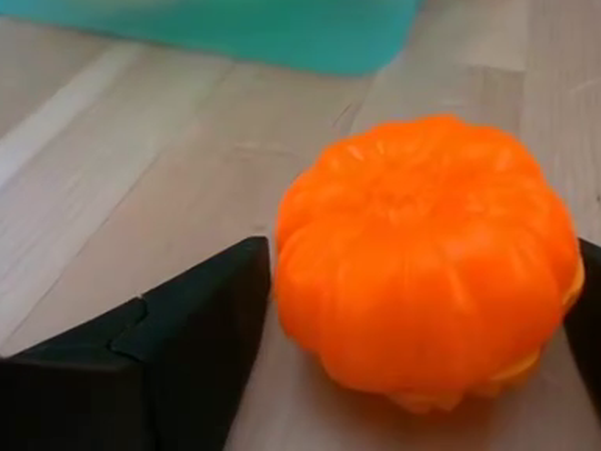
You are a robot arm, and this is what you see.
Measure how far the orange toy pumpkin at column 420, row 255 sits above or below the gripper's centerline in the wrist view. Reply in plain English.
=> A correction of 2.2 cm up.
